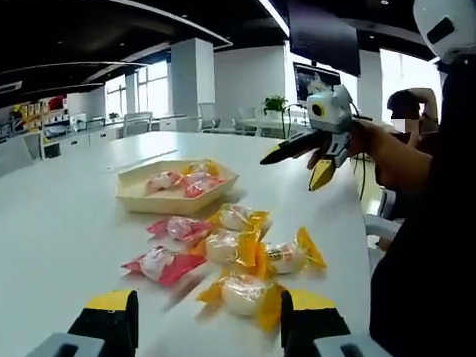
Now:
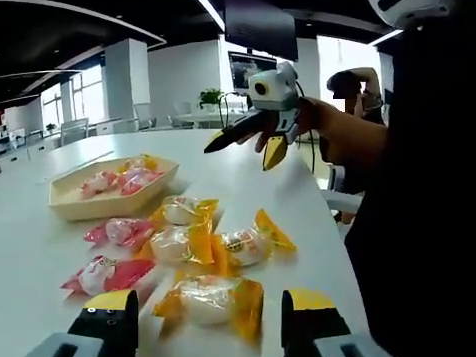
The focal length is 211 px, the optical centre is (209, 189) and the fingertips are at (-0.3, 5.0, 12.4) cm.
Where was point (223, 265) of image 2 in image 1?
[262, 269]
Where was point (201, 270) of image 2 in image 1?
[243, 270]
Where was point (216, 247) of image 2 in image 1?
[259, 254]
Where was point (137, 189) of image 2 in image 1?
[199, 193]
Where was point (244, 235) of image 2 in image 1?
[284, 247]
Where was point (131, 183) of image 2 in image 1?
[194, 187]
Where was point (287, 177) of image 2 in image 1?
[333, 198]
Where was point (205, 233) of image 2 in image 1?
[253, 240]
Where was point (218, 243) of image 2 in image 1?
[262, 251]
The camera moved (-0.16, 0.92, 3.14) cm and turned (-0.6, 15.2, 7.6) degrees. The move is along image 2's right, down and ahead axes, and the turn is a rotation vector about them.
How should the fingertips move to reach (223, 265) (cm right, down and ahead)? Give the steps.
Match in image 1: (262, 269)
Lens distortion: small
Without the rotation = (262, 269) rotated by (0.6, -15.2, -7.6) degrees = (215, 260)
Disparity in x = 215 - 223 = -8 px, too small to triangulate
Depth by eye ≈ 14.4 cm
Right of the camera ≈ 1.0 cm
Down from the camera ≈ 5.4 cm
Offset = (right, down, depth) - fingertips = (1.0, 5.4, 14.4) - (-0.3, 5.0, 12.4) = (1.3, 0.4, 2.0) cm
Between the fingers? no
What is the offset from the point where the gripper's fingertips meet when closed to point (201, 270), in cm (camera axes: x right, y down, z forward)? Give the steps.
Match in image 1: (243, 270)
Lens distortion: small
Without the rotation = (243, 270) rotated by (0.6, -15.2, -7.6) degrees = (197, 265)
Disparity in y = 265 - 270 = -5 px, too small to triangulate
Depth by eye ≈ 14.1 cm
Right of the camera ≈ -0.6 cm
Down from the camera ≈ 5.7 cm
Offset = (right, down, depth) - fingertips = (-0.6, 5.7, 14.1) - (-0.3, 5.0, 12.4) = (-0.3, 0.7, 1.7) cm
Between the fingers? no
